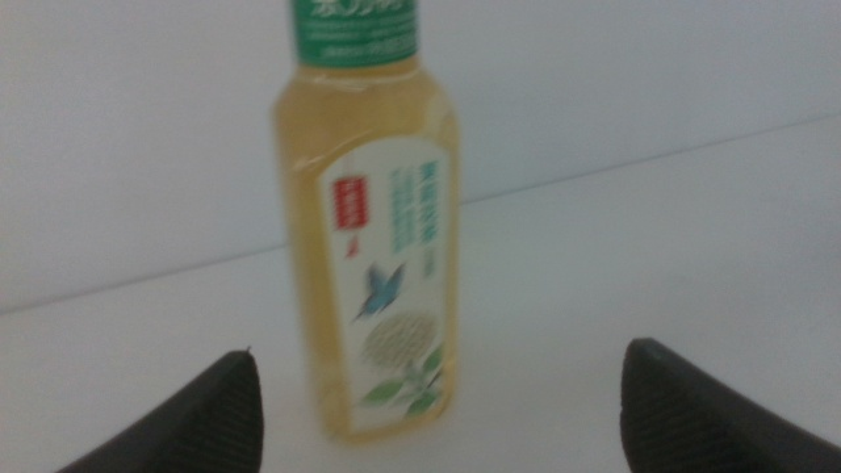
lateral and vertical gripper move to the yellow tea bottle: 0.021m left / 0.044m up
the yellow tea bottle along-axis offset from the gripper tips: 0.079m
